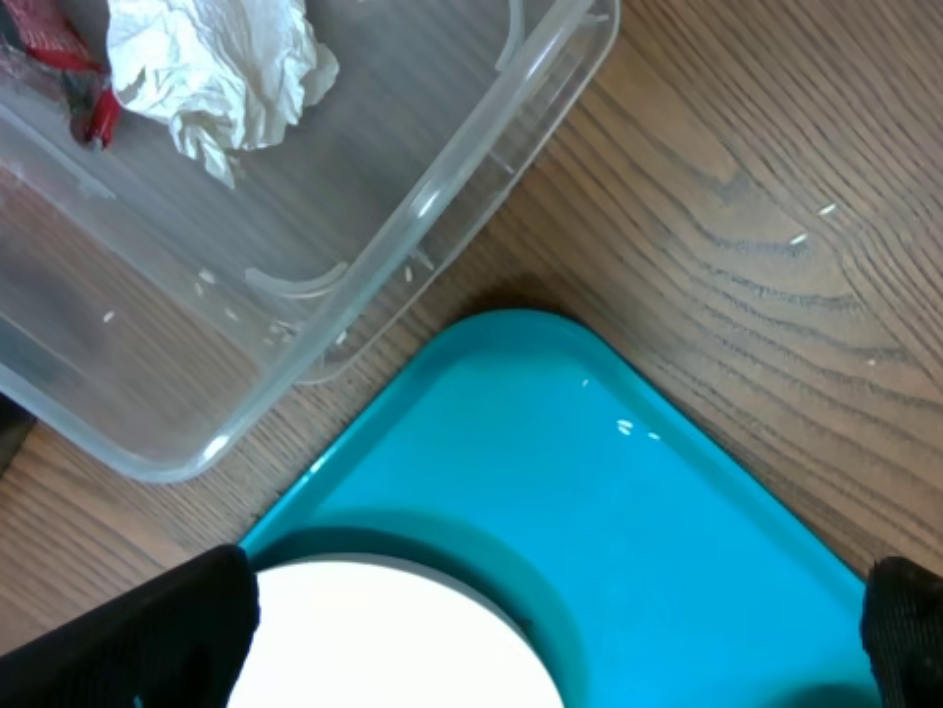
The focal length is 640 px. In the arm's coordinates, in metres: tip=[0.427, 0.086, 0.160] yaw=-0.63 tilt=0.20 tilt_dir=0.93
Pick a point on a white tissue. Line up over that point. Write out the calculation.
White tissue: at (221, 67)
Spot straight below the gripper: (560, 339)
Error right in the image ≈ -0.103 m
Error up in the image ≈ 0.091 m
Image right, in the arm's axes = (cos(yaw), sin(yaw)) = (cos(-0.63), sin(-0.63)) = (0.808, -0.589)
Image up, in the arm's axes = (-sin(yaw), cos(yaw)) = (0.589, 0.808)
Move = error right * image right + error up * image up = -0.103 * (0.808, -0.589) + 0.091 * (0.589, 0.808) = (-0.030, 0.134) m
Target = tip + move = (0.427, 0.086) + (-0.030, 0.134) = (0.397, 0.220) m
Length of the move = sqrt((-0.030)^2 + 0.134^2) = 0.137 m
Already lined up (within 0.02 m)? 0.137 >= 0.02, so no
